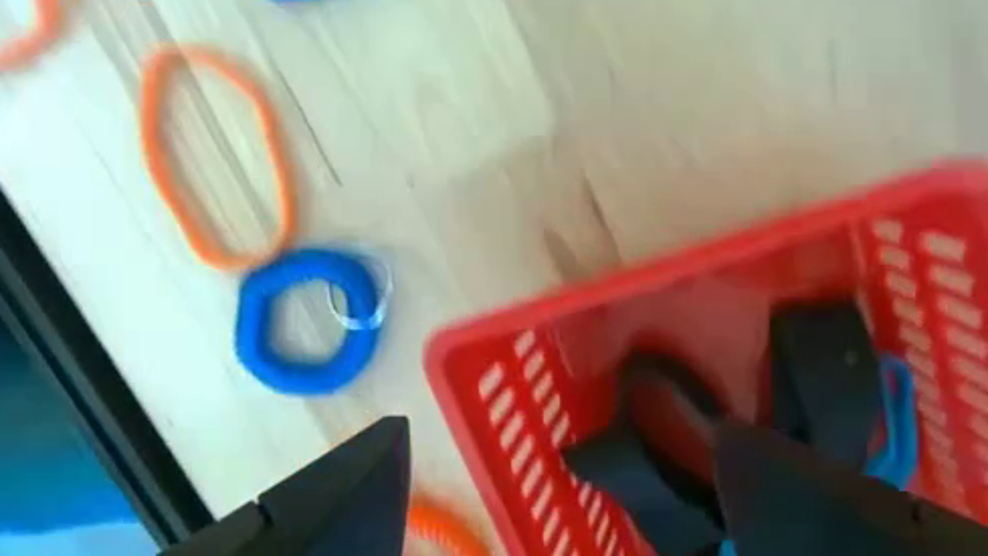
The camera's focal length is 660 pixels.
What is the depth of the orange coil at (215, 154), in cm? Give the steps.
True size ≈ 6.8 cm
Edge pixels: (188, 45), (244, 269)
Size in the image = √((244 − 188)² + (269 − 45)²) = 231 px
Distance = focal length × true size ÷ size in the image = 660 × 6.8 ÷ 231 = 19.4 cm
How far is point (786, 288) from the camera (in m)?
0.17
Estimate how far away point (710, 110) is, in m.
0.17
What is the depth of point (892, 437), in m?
0.17
